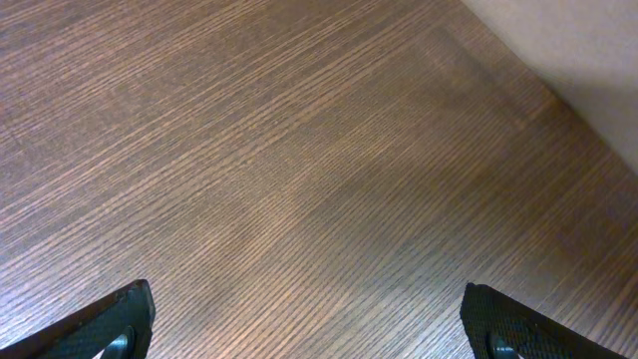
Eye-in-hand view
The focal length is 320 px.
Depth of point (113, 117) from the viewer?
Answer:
about 0.203 m
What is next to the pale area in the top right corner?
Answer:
The brown wood-grain surface is next to it.
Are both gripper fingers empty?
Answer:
Yes, they are empty.
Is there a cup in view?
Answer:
No, there isn't.
